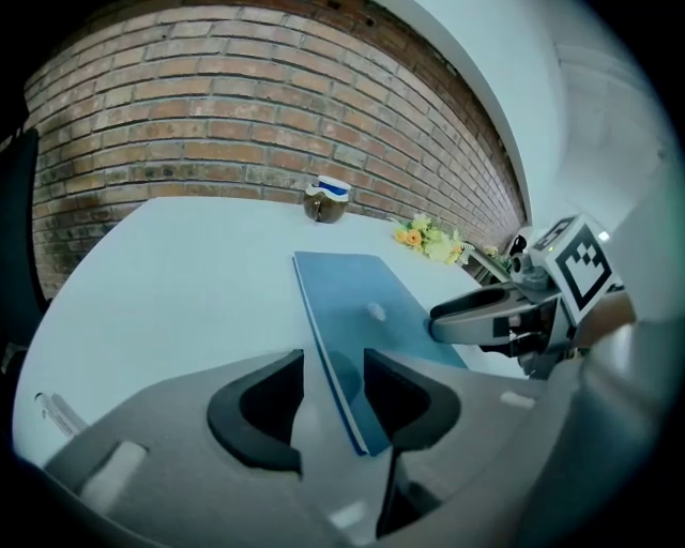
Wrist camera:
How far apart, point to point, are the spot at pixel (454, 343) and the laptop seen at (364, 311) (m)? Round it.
The distance from the spot at pixel (454, 343) to the laptop seen at (364, 311) is 0.10 m.

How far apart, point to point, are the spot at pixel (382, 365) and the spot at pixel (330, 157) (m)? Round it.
The distance from the spot at pixel (382, 365) to the spot at pixel (330, 157) is 0.54 m.

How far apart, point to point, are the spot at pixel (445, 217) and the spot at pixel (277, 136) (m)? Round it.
The distance from the spot at pixel (445, 217) to the spot at pixel (277, 136) is 0.93 m.

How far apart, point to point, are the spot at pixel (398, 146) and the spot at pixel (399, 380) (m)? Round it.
The distance from the spot at pixel (398, 146) to the spot at pixel (399, 380) is 0.68 m.

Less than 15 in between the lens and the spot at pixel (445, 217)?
No.

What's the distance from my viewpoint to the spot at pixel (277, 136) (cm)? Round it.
The spot at pixel (277, 136) is at a depth of 35 cm.

